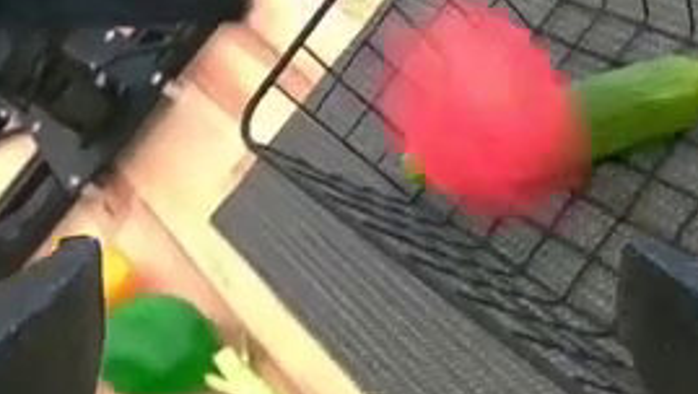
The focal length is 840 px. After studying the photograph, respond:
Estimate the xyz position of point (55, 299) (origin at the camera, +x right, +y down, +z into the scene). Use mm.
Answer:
(-31, 11, 87)

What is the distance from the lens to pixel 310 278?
52.7 centimetres

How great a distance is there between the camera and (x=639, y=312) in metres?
0.107

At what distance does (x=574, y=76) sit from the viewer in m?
0.484

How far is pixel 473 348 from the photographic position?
0.449 m

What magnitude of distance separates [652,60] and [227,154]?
1.030 ft

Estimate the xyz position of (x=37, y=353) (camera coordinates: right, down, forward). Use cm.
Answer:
(-3.1, 1.5, 8.2)

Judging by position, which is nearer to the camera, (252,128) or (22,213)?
(252,128)

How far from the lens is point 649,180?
43.3 cm

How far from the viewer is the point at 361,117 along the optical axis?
1.831ft

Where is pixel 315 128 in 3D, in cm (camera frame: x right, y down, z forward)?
(-2.4, -4.8, 58.1)

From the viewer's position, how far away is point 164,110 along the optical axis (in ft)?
2.262

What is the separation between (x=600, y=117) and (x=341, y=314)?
0.610 ft

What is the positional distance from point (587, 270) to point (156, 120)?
15.43 inches

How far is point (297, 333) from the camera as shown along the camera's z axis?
0.516 m

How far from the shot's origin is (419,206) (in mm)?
505

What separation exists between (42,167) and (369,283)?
1.231 ft

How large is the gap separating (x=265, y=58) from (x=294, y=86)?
1.94 inches

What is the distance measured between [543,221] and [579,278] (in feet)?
0.126

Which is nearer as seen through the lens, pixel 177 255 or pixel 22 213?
pixel 177 255
